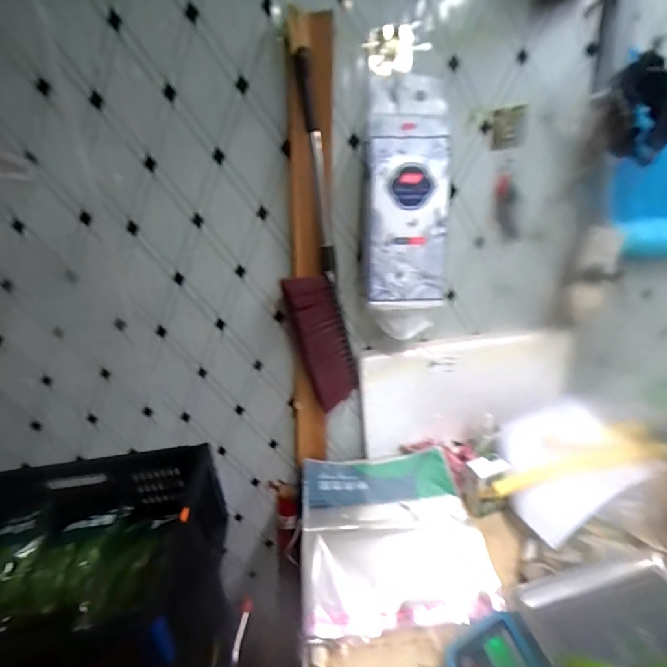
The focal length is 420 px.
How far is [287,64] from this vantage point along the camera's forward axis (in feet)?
1.998

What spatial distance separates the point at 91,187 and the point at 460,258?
2.517ft

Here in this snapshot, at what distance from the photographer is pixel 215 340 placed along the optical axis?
0.860 m

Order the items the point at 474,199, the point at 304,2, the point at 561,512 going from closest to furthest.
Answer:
the point at 304,2 < the point at 561,512 < the point at 474,199

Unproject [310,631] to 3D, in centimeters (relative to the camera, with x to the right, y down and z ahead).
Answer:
(-3.4, 43.5, 60.8)

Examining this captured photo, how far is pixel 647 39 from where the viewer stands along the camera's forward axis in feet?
2.201

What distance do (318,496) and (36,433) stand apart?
2.182 feet

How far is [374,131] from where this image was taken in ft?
2.181

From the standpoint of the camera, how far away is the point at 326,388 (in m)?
0.810

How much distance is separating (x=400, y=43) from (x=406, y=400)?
652 mm

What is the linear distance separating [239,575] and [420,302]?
3.119 feet

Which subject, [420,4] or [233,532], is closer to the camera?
[420,4]

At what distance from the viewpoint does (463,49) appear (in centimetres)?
64.9

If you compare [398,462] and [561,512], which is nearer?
[561,512]

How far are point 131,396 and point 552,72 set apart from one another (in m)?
1.014

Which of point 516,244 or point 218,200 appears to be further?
point 516,244

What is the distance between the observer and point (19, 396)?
0.922m

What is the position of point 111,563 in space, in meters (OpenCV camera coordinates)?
(-0.463, 0.480, 0.869)

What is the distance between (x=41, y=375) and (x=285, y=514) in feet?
2.049

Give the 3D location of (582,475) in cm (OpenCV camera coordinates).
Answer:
(43.2, 24.6, 72.2)

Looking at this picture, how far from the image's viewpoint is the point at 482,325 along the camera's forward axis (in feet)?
3.030

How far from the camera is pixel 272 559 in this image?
113.7 centimetres

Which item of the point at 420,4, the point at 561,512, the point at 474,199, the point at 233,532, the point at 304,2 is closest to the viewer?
the point at 304,2
